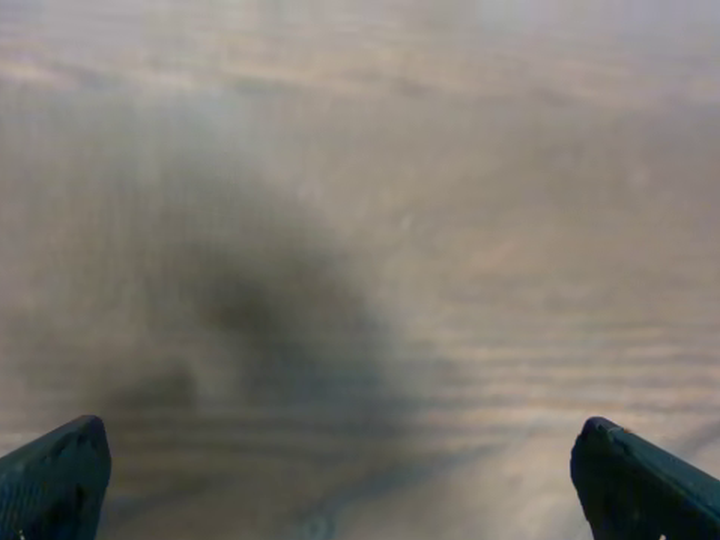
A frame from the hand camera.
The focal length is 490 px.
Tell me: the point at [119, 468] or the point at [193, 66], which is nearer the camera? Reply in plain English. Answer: Of the point at [119, 468] and the point at [193, 66], the shallower in depth is the point at [119, 468].
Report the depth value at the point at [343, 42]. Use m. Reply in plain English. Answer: The camera's distance to the point at [343, 42] comes out to 0.274 m.
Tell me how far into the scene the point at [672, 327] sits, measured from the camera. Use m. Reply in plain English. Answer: The point at [672, 327] lies at roughly 0.226 m from the camera.
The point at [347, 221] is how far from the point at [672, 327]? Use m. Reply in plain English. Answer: The segment joining the point at [672, 327] and the point at [347, 221] has a length of 0.155 m.
